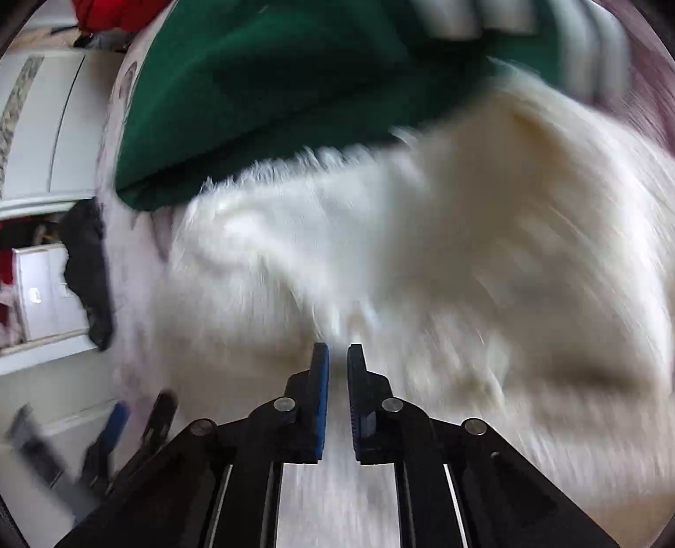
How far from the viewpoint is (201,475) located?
0.05 metres

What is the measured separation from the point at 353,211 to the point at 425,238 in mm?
42

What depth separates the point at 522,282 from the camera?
0.11m

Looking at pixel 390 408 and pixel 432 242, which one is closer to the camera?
pixel 390 408

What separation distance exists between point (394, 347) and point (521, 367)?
68 mm

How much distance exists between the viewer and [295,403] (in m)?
0.08

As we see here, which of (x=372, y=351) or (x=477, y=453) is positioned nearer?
(x=477, y=453)

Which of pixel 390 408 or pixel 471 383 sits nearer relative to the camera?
pixel 390 408

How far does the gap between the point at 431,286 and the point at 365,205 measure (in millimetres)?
56

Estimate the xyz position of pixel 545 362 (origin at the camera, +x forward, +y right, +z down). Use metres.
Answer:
(0.101, 0.105, 0.044)

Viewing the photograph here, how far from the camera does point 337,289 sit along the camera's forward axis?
0.463ft

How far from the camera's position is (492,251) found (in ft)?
0.40

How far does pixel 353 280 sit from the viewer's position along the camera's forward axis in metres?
0.14

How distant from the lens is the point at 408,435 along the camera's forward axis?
0.213ft

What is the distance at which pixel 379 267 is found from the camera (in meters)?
0.14

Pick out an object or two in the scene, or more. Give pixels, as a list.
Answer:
- cream garment [426, 256]

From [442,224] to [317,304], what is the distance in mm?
78

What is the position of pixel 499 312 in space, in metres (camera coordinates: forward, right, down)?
(0.115, 0.080, 0.019)
